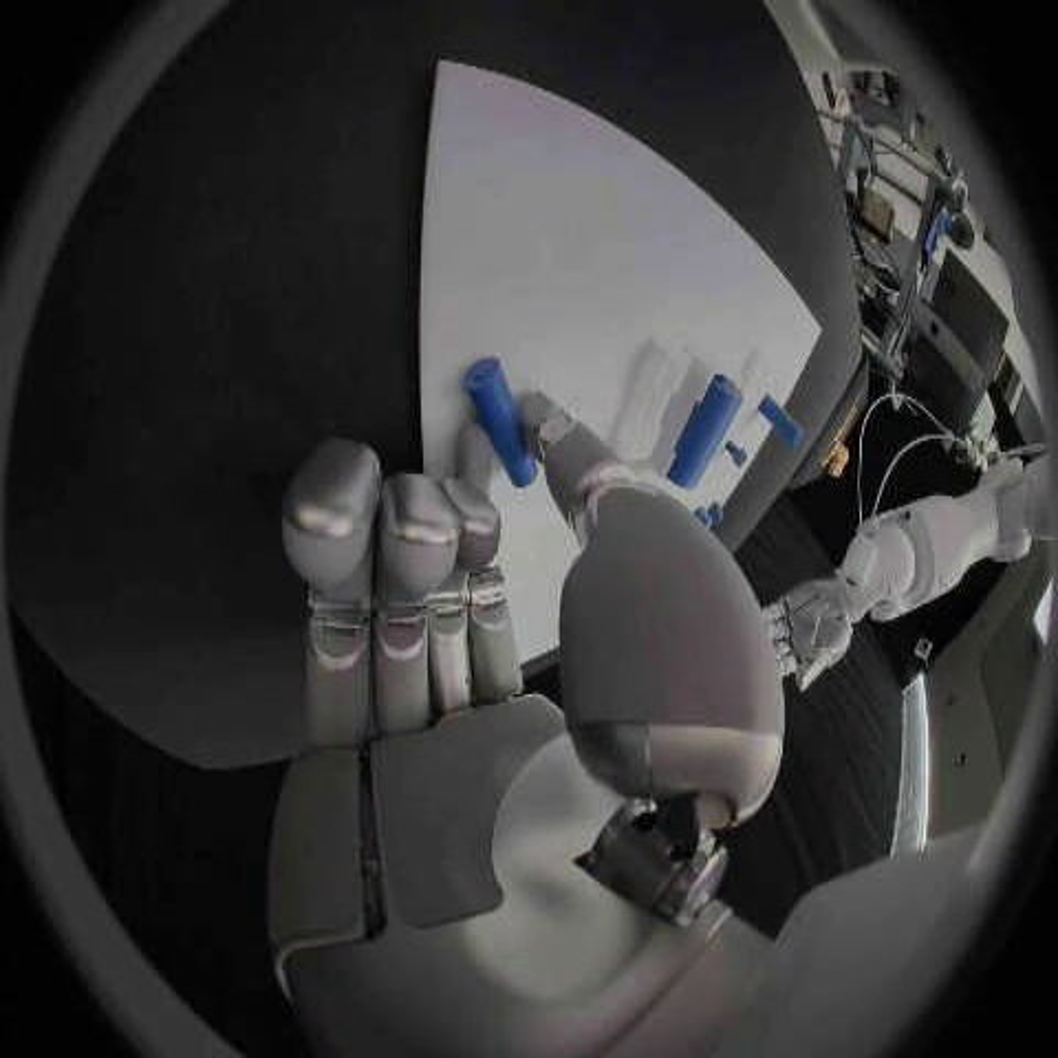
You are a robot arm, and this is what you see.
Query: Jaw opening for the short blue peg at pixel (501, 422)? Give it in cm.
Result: Best guess: 1.8cm.
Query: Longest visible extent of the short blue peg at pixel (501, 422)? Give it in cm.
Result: I make the short blue peg at pixel (501, 422) about 5.2cm.
